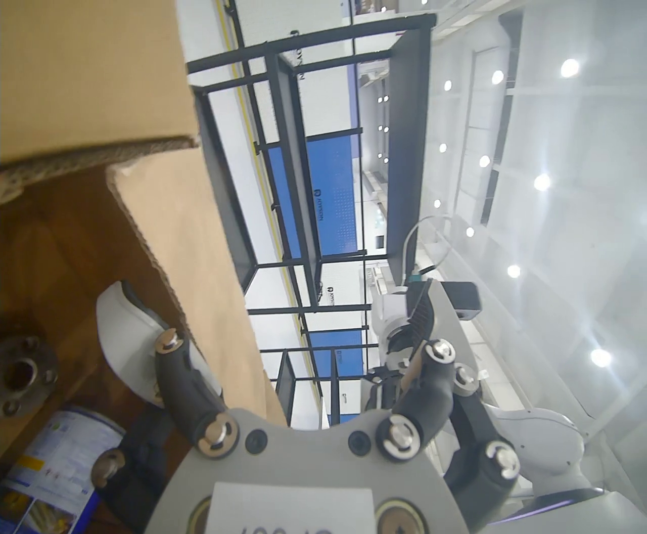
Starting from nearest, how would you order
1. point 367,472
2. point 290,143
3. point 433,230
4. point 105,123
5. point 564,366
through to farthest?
point 367,472
point 105,123
point 290,143
point 564,366
point 433,230

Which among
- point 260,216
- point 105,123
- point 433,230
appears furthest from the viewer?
point 433,230

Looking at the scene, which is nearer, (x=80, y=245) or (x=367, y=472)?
(x=367, y=472)

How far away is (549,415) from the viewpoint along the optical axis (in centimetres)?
38.2

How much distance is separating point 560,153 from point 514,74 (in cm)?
149.3

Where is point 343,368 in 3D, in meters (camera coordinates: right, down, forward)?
(0.646, 1.798, 4.485)

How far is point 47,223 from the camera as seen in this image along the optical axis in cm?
18.9

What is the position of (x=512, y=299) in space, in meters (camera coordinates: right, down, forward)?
(3.899, 0.525, 4.483)

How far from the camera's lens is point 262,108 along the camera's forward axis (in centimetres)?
255.3

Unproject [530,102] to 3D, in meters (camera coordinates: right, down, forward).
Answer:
(3.348, -2.559, 3.344)

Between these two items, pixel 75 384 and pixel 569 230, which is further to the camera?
pixel 569 230

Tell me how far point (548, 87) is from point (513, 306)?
360.4 centimetres

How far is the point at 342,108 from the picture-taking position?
8.016 ft

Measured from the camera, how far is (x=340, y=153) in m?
2.659

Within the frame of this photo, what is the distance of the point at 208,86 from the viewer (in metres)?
0.843

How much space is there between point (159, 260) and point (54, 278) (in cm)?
16.8

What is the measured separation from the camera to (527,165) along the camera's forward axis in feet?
12.069

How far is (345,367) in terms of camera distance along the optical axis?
448.4cm

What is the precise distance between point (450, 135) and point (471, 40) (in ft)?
5.436

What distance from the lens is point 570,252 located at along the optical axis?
3.262 metres

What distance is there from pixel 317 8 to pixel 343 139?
1.113 metres

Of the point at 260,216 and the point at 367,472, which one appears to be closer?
the point at 367,472

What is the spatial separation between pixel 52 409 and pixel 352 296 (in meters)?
3.648
